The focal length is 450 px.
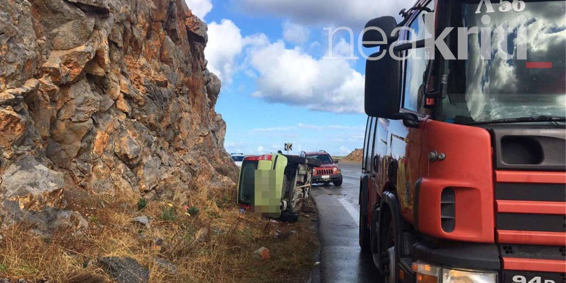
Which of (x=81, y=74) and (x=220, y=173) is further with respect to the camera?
(x=220, y=173)

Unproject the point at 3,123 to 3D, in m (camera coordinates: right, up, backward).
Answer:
(-3.91, 0.25, -6.36)

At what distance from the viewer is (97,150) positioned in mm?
9023

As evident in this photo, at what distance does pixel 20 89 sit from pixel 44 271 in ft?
11.0

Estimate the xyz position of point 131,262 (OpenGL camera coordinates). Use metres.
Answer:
(-1.80, -1.43, -5.40)

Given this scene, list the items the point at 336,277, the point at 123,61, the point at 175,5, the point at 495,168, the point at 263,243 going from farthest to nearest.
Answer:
the point at 175,5 > the point at 123,61 > the point at 263,243 > the point at 336,277 > the point at 495,168

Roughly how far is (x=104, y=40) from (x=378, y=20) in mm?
7444

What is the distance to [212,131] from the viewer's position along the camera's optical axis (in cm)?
1817

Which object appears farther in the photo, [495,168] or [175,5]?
[175,5]

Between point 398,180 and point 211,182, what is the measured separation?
977 cm

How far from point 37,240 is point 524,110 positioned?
5.16 meters

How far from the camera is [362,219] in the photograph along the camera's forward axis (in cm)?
760

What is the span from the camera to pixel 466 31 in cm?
329

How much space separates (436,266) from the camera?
10.0ft

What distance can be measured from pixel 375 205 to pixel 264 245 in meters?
2.79

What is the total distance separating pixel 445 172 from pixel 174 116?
35.9 feet

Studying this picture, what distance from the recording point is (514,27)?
326 cm

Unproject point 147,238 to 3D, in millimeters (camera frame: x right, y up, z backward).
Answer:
(-1986, -1427, -6672)

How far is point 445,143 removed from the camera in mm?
3062

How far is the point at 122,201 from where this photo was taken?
846cm

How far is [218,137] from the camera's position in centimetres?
1917

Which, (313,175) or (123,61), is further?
(313,175)

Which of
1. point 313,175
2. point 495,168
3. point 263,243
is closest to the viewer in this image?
point 495,168
